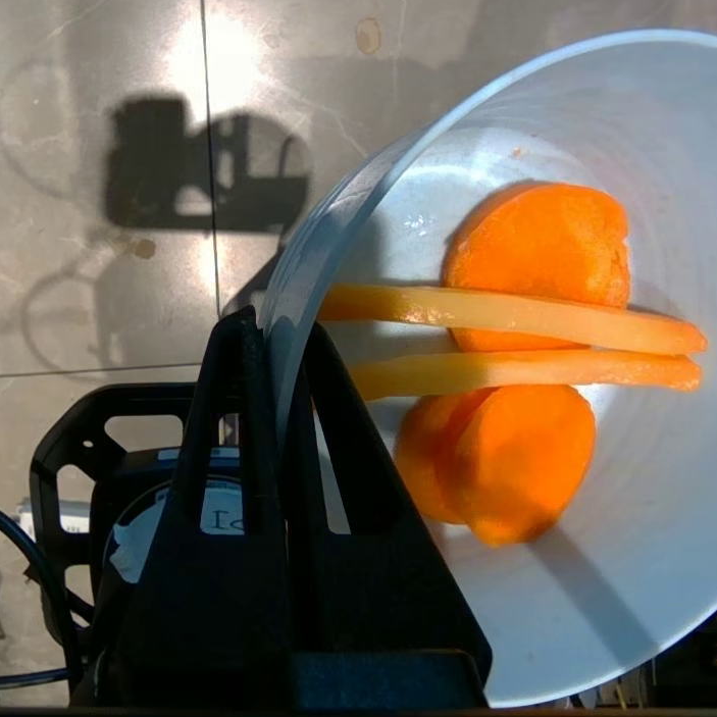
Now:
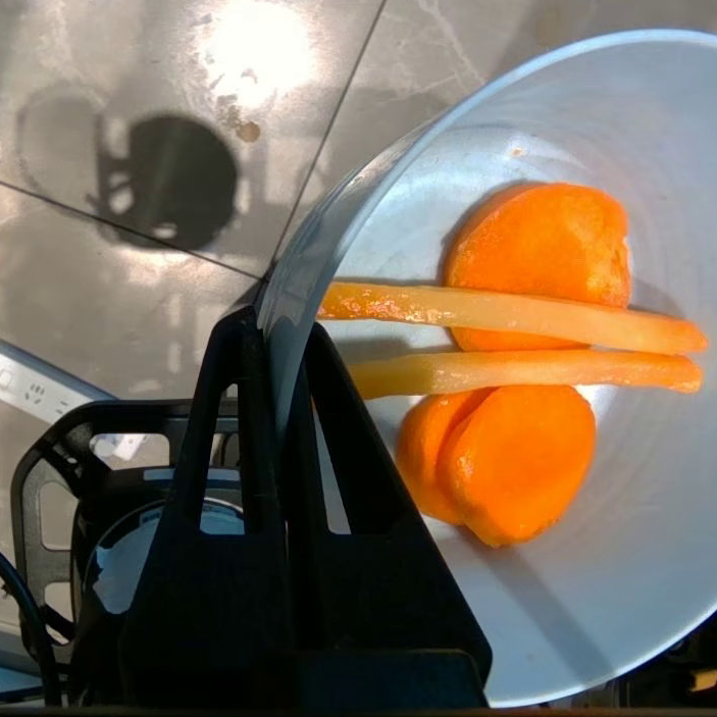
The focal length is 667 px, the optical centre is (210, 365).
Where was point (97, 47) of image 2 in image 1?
out of view
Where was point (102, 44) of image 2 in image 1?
out of view
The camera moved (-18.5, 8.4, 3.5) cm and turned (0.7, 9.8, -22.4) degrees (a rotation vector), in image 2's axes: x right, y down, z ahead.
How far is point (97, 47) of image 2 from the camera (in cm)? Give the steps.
Match in image 1: out of view, so can't triangulate
Depth by eye: about 66.9 cm
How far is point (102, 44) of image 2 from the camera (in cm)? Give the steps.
Match in image 1: out of view, so can't triangulate
Depth by eye: about 66.9 cm
